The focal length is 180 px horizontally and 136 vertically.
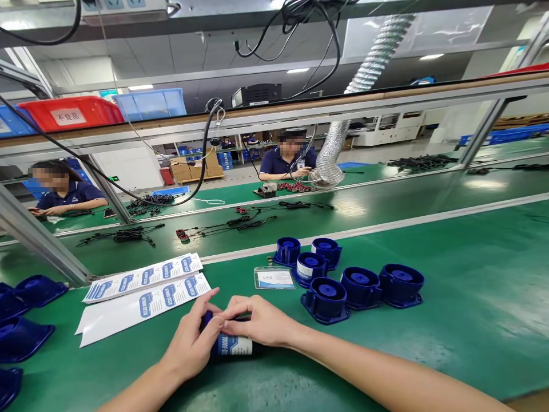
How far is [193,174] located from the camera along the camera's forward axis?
3.919 metres

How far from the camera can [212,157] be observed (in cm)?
388.7

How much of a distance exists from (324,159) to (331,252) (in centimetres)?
62.1

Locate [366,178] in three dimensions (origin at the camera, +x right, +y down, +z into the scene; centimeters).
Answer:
(59.8, -25.6, 146.2)

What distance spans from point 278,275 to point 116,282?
0.462m

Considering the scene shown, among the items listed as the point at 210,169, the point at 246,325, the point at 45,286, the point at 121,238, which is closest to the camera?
the point at 246,325

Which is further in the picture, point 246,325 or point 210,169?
point 210,169

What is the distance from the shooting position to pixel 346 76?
844 mm

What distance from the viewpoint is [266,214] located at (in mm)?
866

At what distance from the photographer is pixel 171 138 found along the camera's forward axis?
16.95 inches

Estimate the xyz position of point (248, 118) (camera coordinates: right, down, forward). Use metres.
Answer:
(-0.058, -0.253, 0.389)

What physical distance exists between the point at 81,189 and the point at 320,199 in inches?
64.93

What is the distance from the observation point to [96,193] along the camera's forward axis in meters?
1.041

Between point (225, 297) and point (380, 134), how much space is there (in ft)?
25.095

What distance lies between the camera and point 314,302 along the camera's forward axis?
38.4 centimetres

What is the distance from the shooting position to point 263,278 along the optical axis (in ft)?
1.604

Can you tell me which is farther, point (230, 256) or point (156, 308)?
point (230, 256)

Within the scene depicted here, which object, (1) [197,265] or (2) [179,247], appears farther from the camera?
(2) [179,247]

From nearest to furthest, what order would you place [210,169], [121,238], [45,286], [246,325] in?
[246,325] < [45,286] < [121,238] < [210,169]

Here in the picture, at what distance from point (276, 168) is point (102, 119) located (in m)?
1.315

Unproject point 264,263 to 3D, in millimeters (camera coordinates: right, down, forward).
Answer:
(-33, 224, 536)

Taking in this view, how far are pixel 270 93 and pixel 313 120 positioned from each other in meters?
0.231

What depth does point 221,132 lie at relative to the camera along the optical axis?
394mm
